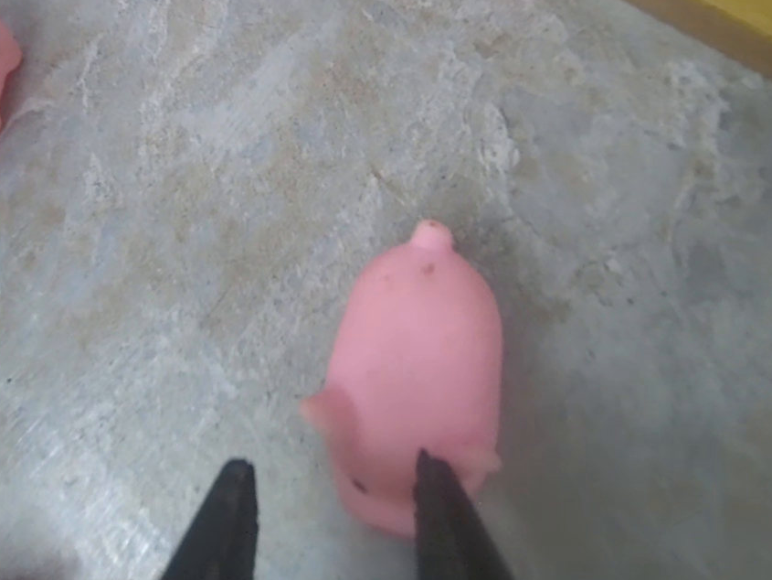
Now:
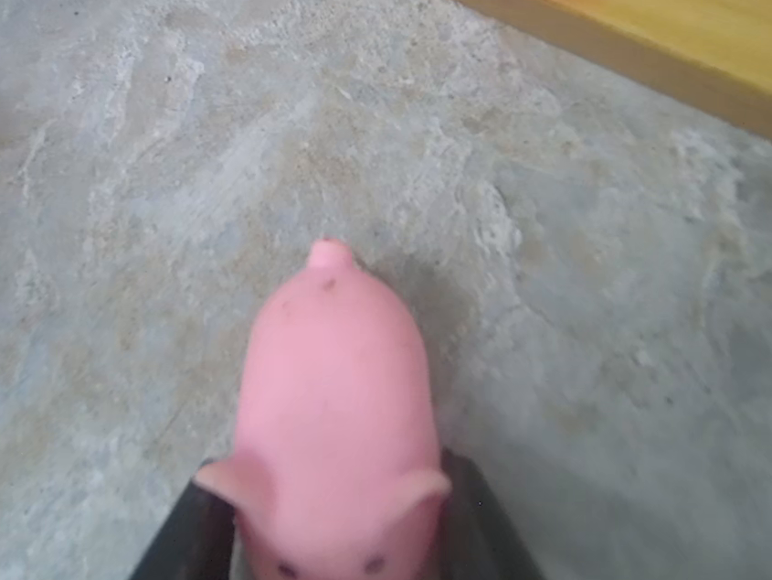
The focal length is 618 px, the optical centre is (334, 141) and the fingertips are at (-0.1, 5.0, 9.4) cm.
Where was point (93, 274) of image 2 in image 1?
[149, 177]
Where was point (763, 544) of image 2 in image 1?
[689, 414]
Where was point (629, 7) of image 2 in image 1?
out of view
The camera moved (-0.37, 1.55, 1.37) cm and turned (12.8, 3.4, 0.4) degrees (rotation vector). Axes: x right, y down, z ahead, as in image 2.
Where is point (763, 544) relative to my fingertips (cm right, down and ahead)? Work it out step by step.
Same point in image 1: (689, 414)
Lens distortion: small
Corrected for the turn = (689, 414) rotated by (-12.8, -3.4, -0.4) degrees = (688, 584)
Parallax in x = 688 - 763 = -75 px
Pixels from centre = 688 - 334 = 354 px
Depth = (focal length * move right - pixels from centre * move ahead) / parallax = (618 * (-0.37) - 354 * 1.37) / (-75) = (-228.66 - 484.98) / (-75) = -713.64 / (-75) = 9.5 cm
Right of the camera ≈ 6.7 cm
Down from the camera ≈ 5.8 cm
Offset = (right, down, depth) - fingertips = (6.7, 5.8, 9.5) - (-0.1, 5.0, 9.4) = (6.8, 0.8, 0.1) cm
Between the fingers? no
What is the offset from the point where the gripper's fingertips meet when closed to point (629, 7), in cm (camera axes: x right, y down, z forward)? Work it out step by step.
Same point in image 1: out of view, so can't triangulate
Depth by eye ≈ 12.7 cm
Right of the camera ≈ 6.1 cm
Down from the camera ≈ -2.6 cm
Offset = (right, down, depth) - fingertips = (6.1, -2.6, 12.7) - (-0.1, 5.0, 9.4) = (6.2, -7.6, 3.3) cm
Between the fingers? no
